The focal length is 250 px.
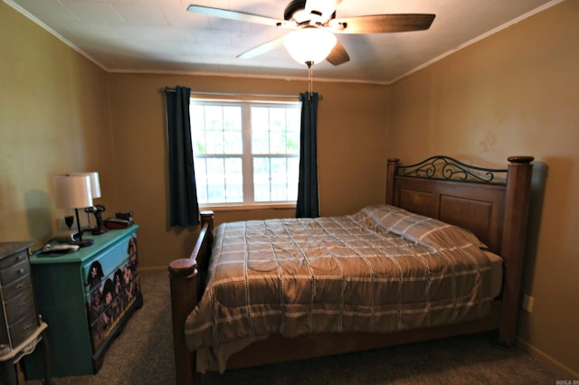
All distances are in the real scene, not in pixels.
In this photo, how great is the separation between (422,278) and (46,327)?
2424 millimetres

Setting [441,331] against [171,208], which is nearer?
[441,331]

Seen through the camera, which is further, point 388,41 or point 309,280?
point 388,41

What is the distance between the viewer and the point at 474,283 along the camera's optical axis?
1.74 metres

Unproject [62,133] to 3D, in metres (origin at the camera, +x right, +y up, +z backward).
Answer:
(-2.01, 0.53, -2.19)

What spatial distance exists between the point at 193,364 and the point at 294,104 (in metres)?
3.02

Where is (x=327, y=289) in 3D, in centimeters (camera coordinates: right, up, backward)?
(24, -60, -152)

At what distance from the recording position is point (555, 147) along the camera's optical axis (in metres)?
1.72

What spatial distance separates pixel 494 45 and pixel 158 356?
367cm

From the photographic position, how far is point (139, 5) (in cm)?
174

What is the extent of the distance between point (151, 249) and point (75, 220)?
3.60ft

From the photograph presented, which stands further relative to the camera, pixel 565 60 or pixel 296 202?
pixel 296 202

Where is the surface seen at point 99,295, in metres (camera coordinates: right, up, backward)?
(-1.37, -0.74, -1.78)

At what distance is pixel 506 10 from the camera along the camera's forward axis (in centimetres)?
180

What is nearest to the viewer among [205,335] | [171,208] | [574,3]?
[205,335]

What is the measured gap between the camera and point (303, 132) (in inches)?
129

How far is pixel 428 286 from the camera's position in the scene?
1652 millimetres

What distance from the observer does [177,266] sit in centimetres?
129

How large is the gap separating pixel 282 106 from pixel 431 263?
103 inches

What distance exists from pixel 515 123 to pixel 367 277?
1745mm

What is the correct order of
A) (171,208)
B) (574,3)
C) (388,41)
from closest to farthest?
1. (574,3)
2. (388,41)
3. (171,208)

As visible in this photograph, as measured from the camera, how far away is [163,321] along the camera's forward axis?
88.1 inches

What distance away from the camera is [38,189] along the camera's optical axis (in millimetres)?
1890
